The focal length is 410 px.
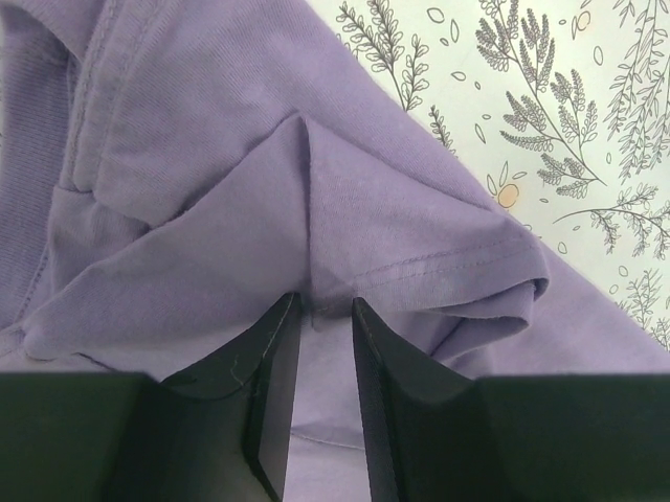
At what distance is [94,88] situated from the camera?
0.099 metres

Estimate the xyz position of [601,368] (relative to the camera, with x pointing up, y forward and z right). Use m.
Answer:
(-0.069, 0.246, 0.167)

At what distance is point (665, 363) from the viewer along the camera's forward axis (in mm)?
268

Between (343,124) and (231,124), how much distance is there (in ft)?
0.115

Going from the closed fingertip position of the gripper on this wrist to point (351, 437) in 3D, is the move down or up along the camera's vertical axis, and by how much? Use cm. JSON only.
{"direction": "down", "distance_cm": 6.8}

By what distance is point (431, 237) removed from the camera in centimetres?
15.0

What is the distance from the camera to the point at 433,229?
0.148 meters

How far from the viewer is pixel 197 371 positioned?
0.255ft

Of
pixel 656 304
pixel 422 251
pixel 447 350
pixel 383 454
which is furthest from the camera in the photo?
pixel 656 304

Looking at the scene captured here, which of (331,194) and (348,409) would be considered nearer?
(331,194)

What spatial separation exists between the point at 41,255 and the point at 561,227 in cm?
20.7

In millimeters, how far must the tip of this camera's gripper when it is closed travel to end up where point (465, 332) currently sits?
66

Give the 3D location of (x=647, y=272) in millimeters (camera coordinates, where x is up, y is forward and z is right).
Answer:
(-10, 231, 182)

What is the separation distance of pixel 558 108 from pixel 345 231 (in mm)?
101

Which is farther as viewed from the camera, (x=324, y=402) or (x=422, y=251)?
(x=324, y=402)

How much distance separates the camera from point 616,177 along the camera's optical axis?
0.189 metres

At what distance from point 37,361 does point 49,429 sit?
0.124 meters

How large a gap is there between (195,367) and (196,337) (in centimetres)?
6.6

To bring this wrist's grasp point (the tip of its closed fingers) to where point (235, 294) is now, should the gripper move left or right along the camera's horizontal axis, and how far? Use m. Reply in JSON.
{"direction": "left", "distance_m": 0.030}

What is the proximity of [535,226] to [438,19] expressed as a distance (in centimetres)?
10.2

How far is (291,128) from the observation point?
12.5 cm

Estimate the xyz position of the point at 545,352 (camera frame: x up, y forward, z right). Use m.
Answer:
(-0.054, 0.225, 0.121)

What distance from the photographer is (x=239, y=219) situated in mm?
128

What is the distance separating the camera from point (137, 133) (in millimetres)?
109

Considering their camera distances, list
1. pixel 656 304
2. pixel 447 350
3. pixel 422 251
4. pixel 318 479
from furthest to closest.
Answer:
1. pixel 656 304
2. pixel 318 479
3. pixel 447 350
4. pixel 422 251

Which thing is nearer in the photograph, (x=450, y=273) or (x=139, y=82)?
(x=139, y=82)

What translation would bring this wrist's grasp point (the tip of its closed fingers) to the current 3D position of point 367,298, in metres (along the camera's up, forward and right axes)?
(0.001, 0.008, 0.017)
